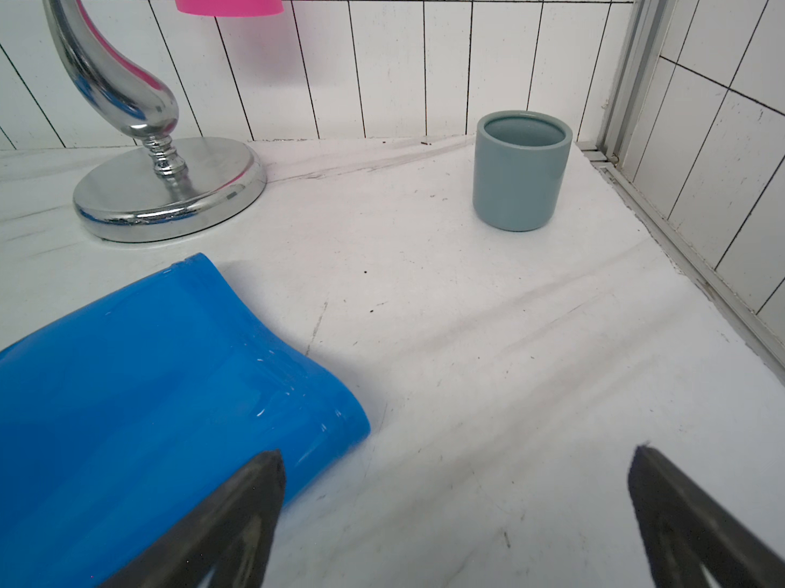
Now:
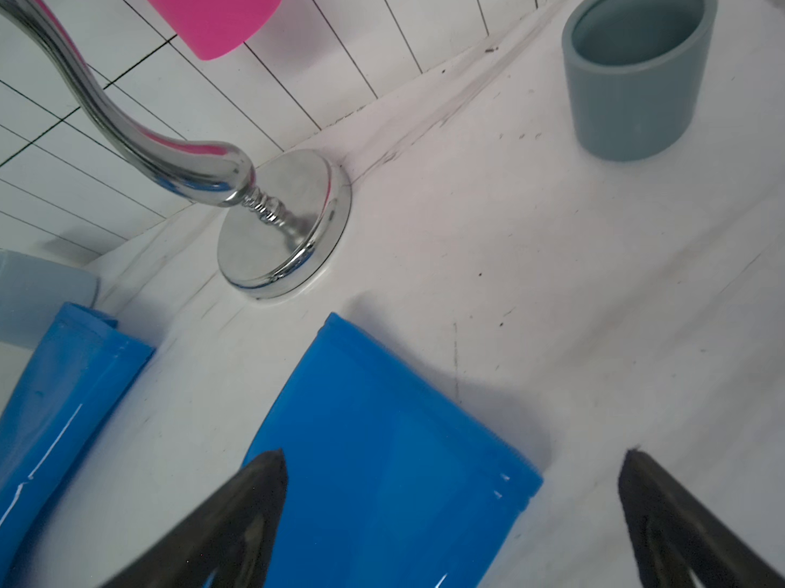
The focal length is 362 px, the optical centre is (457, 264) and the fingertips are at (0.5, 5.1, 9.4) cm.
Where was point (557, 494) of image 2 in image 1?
[377, 458]
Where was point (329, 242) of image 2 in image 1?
[219, 214]
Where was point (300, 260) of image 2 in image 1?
[177, 216]
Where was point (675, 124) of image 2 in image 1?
[538, 214]
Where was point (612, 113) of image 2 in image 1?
[500, 181]
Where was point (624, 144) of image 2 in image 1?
[504, 213]
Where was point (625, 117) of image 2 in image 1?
[507, 190]
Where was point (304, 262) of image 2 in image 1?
[181, 219]
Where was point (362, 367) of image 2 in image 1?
[209, 306]
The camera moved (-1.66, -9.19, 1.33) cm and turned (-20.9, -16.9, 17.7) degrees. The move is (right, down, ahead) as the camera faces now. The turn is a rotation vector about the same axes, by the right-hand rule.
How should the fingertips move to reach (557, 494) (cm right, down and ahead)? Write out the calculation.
Match in image 1: (377, 458)
Lens distortion: small
Corrected for the turn = (377, 458) rotated by (20.9, 16.9, -17.7) degrees = (524, 309)
Shift in y = 309 - 494 = -185 px
Pixels from centre = 309 - 264 = 45 px
Depth = (focal length * move down - pixels from centre * move ahead) / shift = (362 * (-9.19) - 45 * 1.33) / (-185) = (-3326.78 - 59.85) / (-185) = -3386.63 / (-185) = 18.3 cm
Right of the camera ≈ 5.1 cm
Down from the camera ≈ 10.9 cm
From the fingertips = (right, down, depth) - fingertips = (5.1, 10.9, 18.3) - (0.5, 5.1, 9.4) = (4.6, 5.8, 8.9) cm
If I closed now, would that point be between the fingertips? no
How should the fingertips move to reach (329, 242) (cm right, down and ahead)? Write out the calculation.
Match in image 1: (219, 214)
Lens distortion: small
Corrected for the turn = (219, 214) rotated by (20.9, 16.9, -17.7) degrees = (314, 144)
Shift in y = 144 - 242 = -98 px
Pixels from centre = 144 - 264 = -120 px
Depth = (focal length * move down - pixels from centre * move ahead) / shift = (362 * (-9.19) - (-120) * 1.33) / (-98) = (-3326.78 - (-159.6)) / (-98) = -3167.18 / (-98) = 32.3 cm
Right of the camera = (x - centre x) * depth / focal length = (329 - 457) * 32.3 / 362 = -11.4 cm
Down from the camera = (y - centre y) * depth / focal length = (242 - 264) * 32.3 / 362 = -2.0 cm
From the fingertips = (right, down, depth) - fingertips = (-11.4, -2.0, 32.3) - (0.5, 5.1, 9.4) = (-11.9, -7.1, 22.9) cm
If I closed now, would that point be between the fingertips? no
